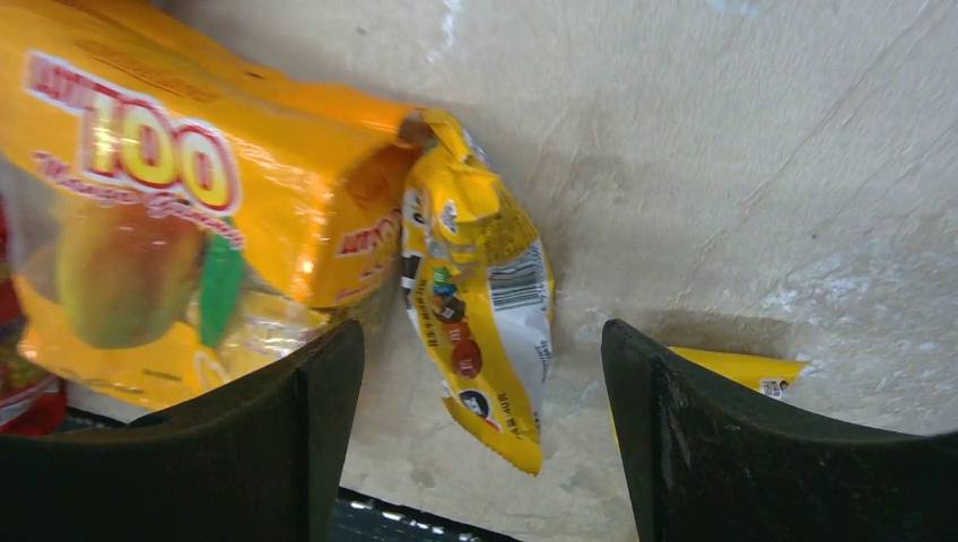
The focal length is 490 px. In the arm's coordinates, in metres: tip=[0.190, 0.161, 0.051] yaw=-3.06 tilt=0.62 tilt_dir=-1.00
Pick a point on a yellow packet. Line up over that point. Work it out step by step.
Yellow packet: at (477, 273)
Going straight down, the gripper lands at: (502, 304)
Gap right in the image ~ -0.007 m
Gap up in the image ~ 0.012 m
Image right, in the arm's axes = (cos(yaw), sin(yaw)) = (cos(-3.06), sin(-3.06)) = (-0.997, -0.082)
Image up, in the arm's axes = (-sin(yaw), cos(yaw)) = (0.082, -0.997)
Move = gap right * image right + gap up * image up = -0.007 * (-0.997, -0.082) + 0.012 * (0.082, -0.997) = (0.008, -0.011) m
Goal = tip + move = (0.190, 0.161) + (0.008, -0.011) = (0.198, 0.150) m
Length of the move = sqrt(0.008**2 + (-0.011)**2) = 0.014 m
Lined up before the move (within 0.02 m)? 0.014 < 0.02, so yes
